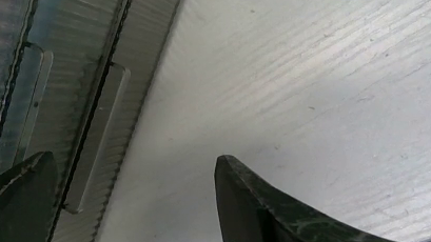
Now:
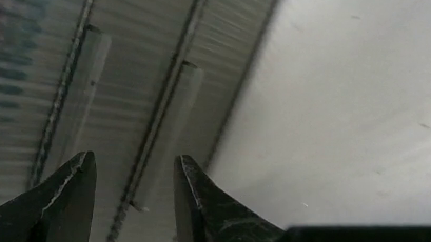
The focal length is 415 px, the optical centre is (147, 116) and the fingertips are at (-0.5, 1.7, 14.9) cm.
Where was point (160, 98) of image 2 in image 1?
[88, 101]
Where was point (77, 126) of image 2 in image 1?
[19, 141]
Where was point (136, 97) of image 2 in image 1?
[69, 103]
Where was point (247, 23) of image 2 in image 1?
[160, 16]
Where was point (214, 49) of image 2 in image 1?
[133, 46]
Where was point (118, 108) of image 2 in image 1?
[54, 116]
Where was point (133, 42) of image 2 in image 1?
[66, 49]
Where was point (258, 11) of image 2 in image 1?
[169, 3]
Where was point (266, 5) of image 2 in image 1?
out of view
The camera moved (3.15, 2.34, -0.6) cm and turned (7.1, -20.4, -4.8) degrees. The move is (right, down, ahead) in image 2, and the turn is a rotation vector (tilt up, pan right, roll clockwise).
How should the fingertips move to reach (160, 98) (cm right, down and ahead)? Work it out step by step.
Same point in image 1: (88, 101)
Lens distortion: small
With the camera's turn undone = (88, 101) rotated by (-7.1, 20.4, 4.8) degrees = (237, 155)
Shift in x = 237 - 160 = 77 px
Pixels from centre = 237 - 147 = 90 px
Depth = (focal length · move right - pixels from centre · move ahead) / shift = (415 · 3.15 - 90 · (-0.6)) / 77 = (1307.25 - (-54)) / 77 = 1361.25 / 77 = 17.7 cm
Right of the camera = (x - centre x) · depth / focal length = (160 - 147) · 17.7 / 415 = 0.6 cm
Down from the camera = (y - centre y) · depth / focal length = (98 - 116) · 17.7 / 415 = -0.8 cm
From the fingertips = (right, down, depth) - fingertips = (0.6, -0.8, 17.7) - (-0.5, 1.7, 14.9) = (1.1, -2.5, 2.8) cm
Between the fingers? no
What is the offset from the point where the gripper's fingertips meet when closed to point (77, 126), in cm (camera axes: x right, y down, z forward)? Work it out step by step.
Same point in image 1: (19, 141)
Lens distortion: small
With the camera's turn undone = (19, 141) rotated by (-7.1, 20.4, 4.8) degrees = (166, 187)
Shift in x = 166 - 77 = 89 px
Pixels from centre = 166 - 147 = 19 px
Depth = (focal length · move right - pixels from centre · move ahead) / shift = (415 · 3.15 - 19 · (-0.6)) / 89 = (1307.25 - (-11.4)) / 89 = 1318.65 / 89 = 14.8 cm
Right of the camera = (x - centre x) · depth / focal length = (77 - 147) · 14.8 / 415 = -2.5 cm
Down from the camera = (y - centre y) · depth / focal length = (126 - 116) · 14.8 / 415 = 0.4 cm
From the fingertips = (right, down, depth) - fingertips = (-2.5, 0.4, 14.8) - (-0.5, 1.7, 14.9) = (-2.0, -1.3, -0.1) cm
Between the fingers? maybe
